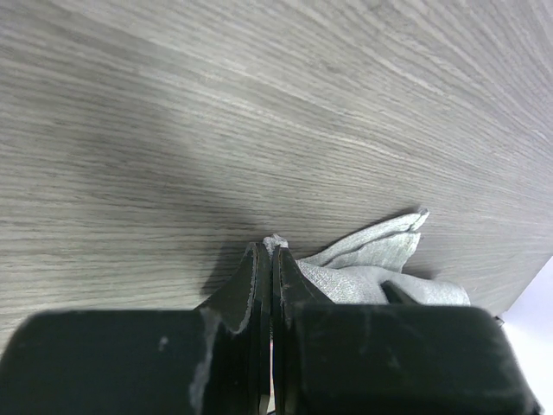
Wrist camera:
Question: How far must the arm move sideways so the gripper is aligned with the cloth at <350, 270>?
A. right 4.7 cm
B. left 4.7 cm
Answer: A. right 4.7 cm

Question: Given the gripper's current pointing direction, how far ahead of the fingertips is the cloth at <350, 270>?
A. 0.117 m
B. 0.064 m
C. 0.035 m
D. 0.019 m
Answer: D. 0.019 m

